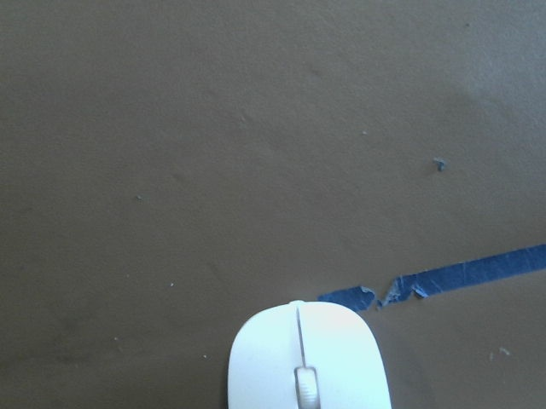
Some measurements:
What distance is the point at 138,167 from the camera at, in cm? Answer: Approx. 15.7 cm.
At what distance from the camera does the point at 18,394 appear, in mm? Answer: Approx. 160 mm.
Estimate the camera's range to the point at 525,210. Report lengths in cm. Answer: Approx. 15.6 cm.
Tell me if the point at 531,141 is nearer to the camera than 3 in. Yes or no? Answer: No.
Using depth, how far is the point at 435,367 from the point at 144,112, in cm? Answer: Approx. 15.4 cm.
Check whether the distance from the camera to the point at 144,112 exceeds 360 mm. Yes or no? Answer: No.
